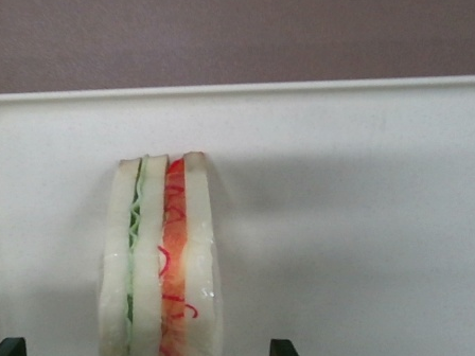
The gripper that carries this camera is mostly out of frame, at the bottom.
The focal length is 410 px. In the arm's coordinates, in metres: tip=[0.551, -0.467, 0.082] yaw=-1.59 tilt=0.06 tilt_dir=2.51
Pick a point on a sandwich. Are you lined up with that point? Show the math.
Sandwich: pixel (159, 304)
Where the gripper would land: (151, 344)
Error right in the image ≈ 0.003 m
Error up in the image ≈ 0.016 m
Image right, in the arm's axes = (cos(yaw), sin(yaw)) = (cos(-1.59), sin(-1.59)) = (-0.019, -1.000)
Image up, in the arm's axes = (-sin(yaw), cos(yaw)) = (1.000, -0.019)
Move = error right × image right + error up × image up = 0.003 × (-0.019, -1.000) + 0.016 × (1.000, -0.019) = (0.016, -0.003) m
Goal = tip + move = (0.551, -0.467) + (0.016, -0.003) = (0.567, -0.470) m
Length of the move = √(0.016² + (-0.003)²) = 0.016 m
Lined up (within 0.02 m)? 0.016 < 0.02, so yes
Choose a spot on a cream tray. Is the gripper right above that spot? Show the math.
Cream tray: pixel (370, 219)
Where the gripper would land: (151, 344)
Error right in the image ≈ 0.114 m
Error up in the image ≈ 0.034 m
Image right, in the arm's axes = (cos(yaw), sin(yaw)) = (cos(-1.59), sin(-1.59)) = (-0.019, -1.000)
Image up, in the arm's axes = (-sin(yaw), cos(yaw)) = (1.000, -0.019)
Move = error right × image right + error up × image up = 0.114 × (-0.019, -1.000) + 0.034 × (1.000, -0.019) = (0.032, -0.115) m
Goal = tip + move = (0.551, -0.467) + (0.032, -0.115) = (0.583, -0.582) m
Length of the move = √(0.032² + (-0.115)²) = 0.119 m
Lined up (within 0.02 m)? 0.119 ≥ 0.02, so no
